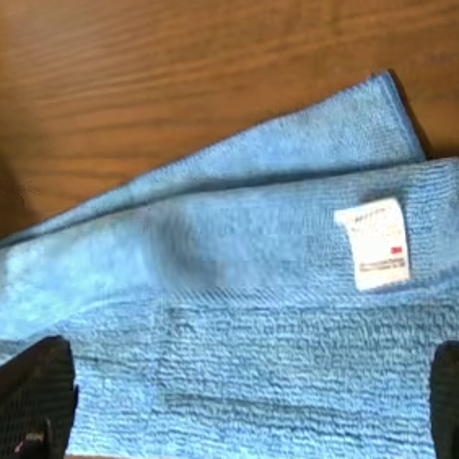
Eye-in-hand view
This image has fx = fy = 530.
[request] how long is the thing, the white tag
Answer in inches.
[reply] approximately 1.2 in
[request] The white tag — how wide is it in reality, in inches?
[reply] approximately 0.8 in
